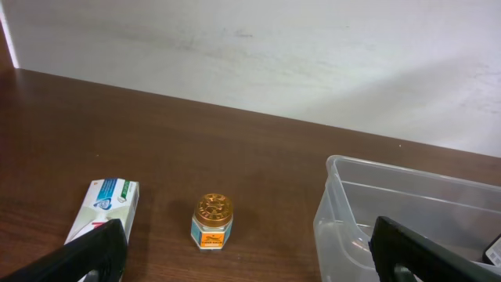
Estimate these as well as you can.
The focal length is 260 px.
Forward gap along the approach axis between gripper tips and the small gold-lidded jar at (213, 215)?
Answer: About 13 cm.
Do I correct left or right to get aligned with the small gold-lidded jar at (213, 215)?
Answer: Left.
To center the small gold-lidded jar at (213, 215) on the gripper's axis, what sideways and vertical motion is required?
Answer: 4 cm left, then 11 cm down.
